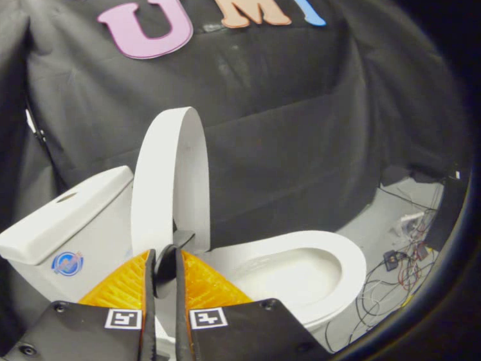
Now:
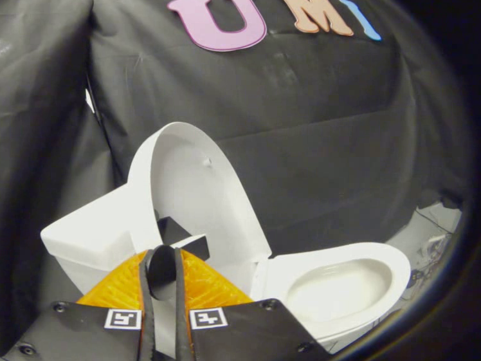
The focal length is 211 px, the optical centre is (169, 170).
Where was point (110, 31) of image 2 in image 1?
[46, 49]
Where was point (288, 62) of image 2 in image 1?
[216, 60]
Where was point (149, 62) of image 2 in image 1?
[80, 76]
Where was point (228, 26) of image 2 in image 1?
[154, 32]
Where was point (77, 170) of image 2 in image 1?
[24, 187]
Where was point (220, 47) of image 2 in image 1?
[146, 54]
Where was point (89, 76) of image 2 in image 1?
[28, 98]
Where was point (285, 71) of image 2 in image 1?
[212, 70]
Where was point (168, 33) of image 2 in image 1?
[99, 45]
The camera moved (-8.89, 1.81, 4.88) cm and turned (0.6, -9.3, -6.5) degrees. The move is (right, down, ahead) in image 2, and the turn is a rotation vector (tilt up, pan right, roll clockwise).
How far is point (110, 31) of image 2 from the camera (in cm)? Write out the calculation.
Same point in image 1: (46, 49)
Lens distortion: too large to triangulate
Depth ~ 55.2 cm
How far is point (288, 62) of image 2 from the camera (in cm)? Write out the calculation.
Same point in image 1: (216, 60)
Lens distortion: too large to triangulate
Depth ~ 49.6 cm
